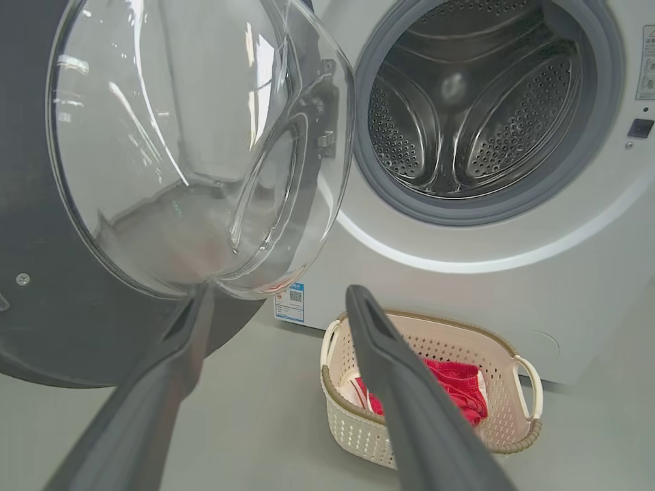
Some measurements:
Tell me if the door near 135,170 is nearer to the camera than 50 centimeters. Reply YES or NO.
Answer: YES
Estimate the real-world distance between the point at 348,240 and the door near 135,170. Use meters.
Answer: Just about 0.426 meters.
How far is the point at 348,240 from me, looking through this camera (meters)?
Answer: Its depth is about 0.592 meters.
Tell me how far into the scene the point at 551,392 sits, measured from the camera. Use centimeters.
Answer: The point at 551,392 sits about 65.7 centimeters away.
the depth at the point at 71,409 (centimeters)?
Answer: Depth: 52.5 centimeters.
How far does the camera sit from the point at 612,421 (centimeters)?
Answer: Somewhere near 61.8 centimeters.
